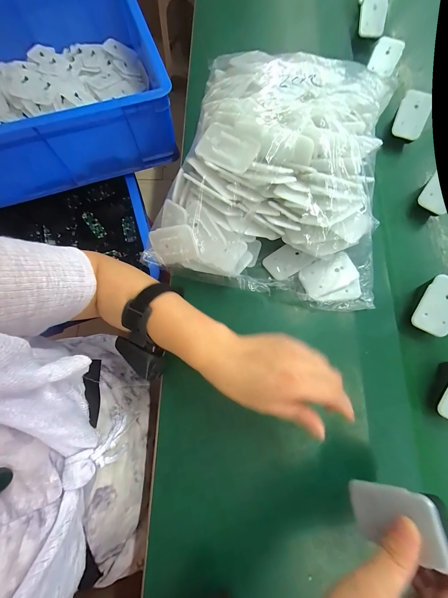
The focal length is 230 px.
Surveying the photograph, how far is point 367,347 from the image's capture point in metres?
0.321

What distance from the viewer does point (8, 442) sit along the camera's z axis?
0.163m

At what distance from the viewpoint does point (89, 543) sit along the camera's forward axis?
0.866 feet

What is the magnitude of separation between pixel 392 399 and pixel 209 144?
1.270ft

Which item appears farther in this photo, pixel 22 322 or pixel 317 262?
pixel 317 262

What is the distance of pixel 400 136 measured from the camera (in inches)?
13.91

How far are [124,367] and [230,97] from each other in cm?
39.6

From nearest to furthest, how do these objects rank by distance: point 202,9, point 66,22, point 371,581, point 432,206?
point 371,581 < point 432,206 < point 66,22 < point 202,9

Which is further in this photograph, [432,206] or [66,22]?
[66,22]

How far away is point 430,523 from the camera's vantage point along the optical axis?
172mm

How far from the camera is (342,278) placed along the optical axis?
0.983 ft

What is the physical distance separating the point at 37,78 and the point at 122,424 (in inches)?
25.34

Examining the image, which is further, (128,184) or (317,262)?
(128,184)

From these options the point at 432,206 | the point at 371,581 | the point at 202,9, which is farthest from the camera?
the point at 202,9

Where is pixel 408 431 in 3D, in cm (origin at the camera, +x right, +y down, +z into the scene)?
(22.9, 16.5, 29.2)

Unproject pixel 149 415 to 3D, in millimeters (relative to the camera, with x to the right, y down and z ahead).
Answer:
(-113, 178, 358)

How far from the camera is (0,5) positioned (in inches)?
16.85

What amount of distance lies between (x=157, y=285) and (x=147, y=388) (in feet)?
0.648

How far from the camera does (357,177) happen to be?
26.7 cm

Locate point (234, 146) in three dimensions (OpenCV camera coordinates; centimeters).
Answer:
(1.2, -16.8, 25.7)

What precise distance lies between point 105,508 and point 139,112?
1.871ft

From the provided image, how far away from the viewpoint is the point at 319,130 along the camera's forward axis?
0.797ft

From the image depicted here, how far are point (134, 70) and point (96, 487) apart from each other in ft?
2.349
